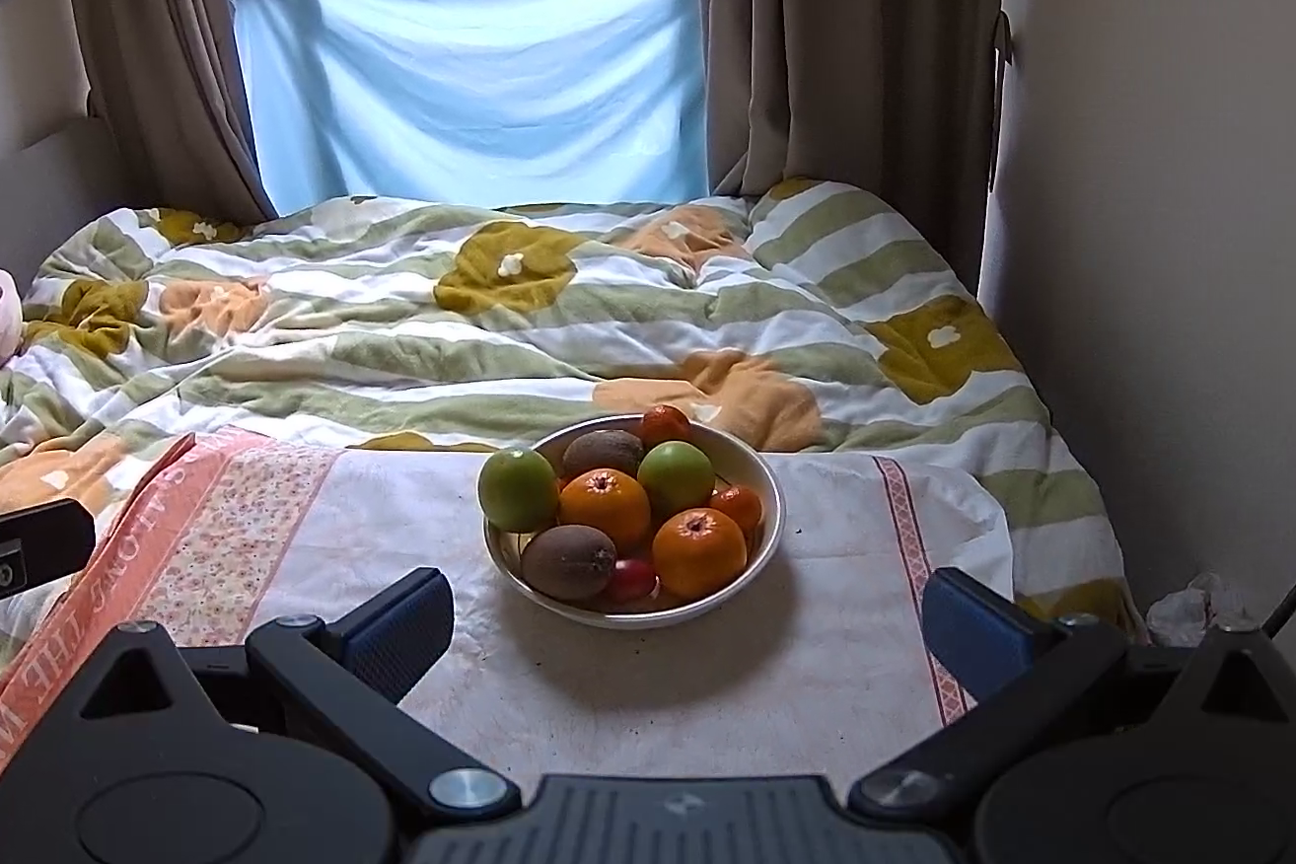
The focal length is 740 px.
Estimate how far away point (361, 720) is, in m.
0.067
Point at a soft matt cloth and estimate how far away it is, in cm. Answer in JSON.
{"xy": [547, 73], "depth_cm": 155.1}
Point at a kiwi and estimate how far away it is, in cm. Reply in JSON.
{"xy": [569, 562], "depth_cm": 41.4}
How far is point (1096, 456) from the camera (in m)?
1.061
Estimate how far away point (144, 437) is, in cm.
90.4
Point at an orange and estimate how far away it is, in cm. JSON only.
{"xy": [700, 549], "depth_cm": 43.2}
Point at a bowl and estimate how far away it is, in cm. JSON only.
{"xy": [739, 465], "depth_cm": 52.9}
